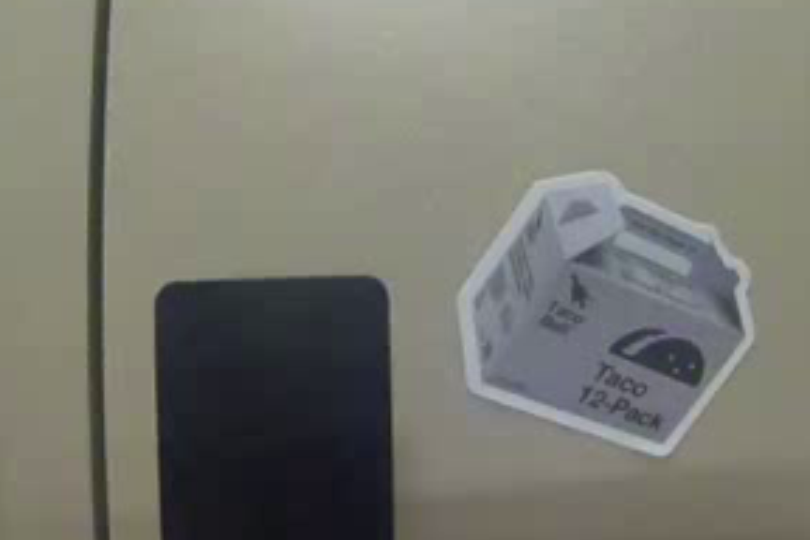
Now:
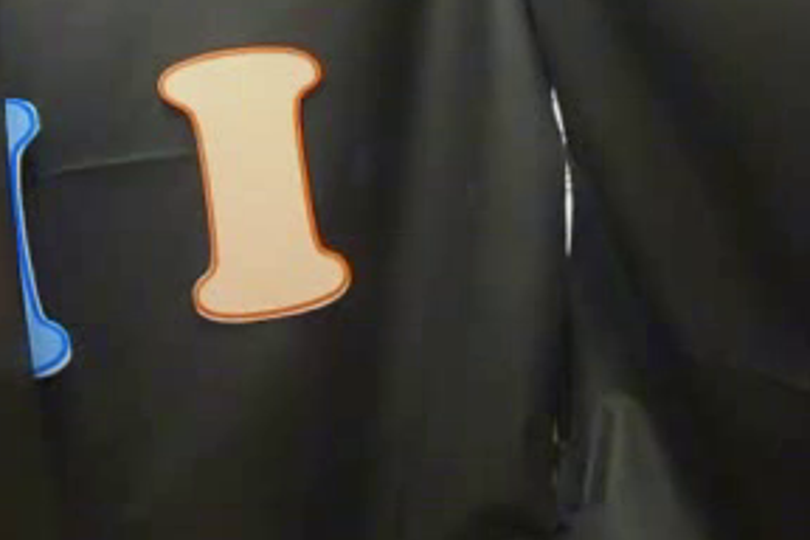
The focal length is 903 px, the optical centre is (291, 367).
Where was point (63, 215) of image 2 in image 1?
hidden
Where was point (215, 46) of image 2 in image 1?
hidden
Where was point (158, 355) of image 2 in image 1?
out of view
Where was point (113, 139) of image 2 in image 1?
hidden
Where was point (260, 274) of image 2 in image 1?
hidden
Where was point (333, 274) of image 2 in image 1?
out of view
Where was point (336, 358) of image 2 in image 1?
out of view
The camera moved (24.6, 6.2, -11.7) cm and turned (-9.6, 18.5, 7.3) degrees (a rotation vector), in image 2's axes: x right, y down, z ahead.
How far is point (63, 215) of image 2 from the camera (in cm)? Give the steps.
Match in image 1: hidden, so can't triangulate
Depth by eye ≈ 92.8 cm
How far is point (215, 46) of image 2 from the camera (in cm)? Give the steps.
Match in image 1: hidden, so can't triangulate
Depth by eye ≈ 96.6 cm
